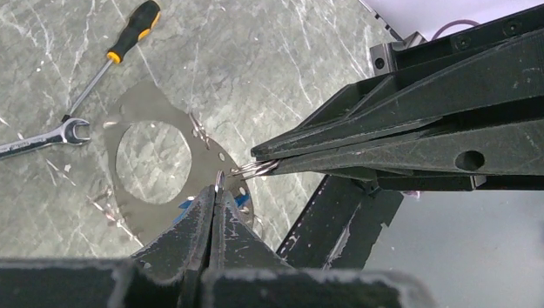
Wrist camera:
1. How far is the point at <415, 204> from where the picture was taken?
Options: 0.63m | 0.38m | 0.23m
0.63m
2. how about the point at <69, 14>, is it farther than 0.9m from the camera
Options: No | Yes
No
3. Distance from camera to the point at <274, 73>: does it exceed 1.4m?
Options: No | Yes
No
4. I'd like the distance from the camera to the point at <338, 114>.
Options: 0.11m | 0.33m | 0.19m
0.19m
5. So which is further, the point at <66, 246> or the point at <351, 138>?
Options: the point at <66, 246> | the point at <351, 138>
the point at <66, 246>
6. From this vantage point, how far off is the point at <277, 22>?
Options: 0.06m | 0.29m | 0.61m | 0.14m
0.61m
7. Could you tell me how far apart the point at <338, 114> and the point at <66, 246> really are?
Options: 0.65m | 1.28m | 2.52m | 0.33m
0.33m
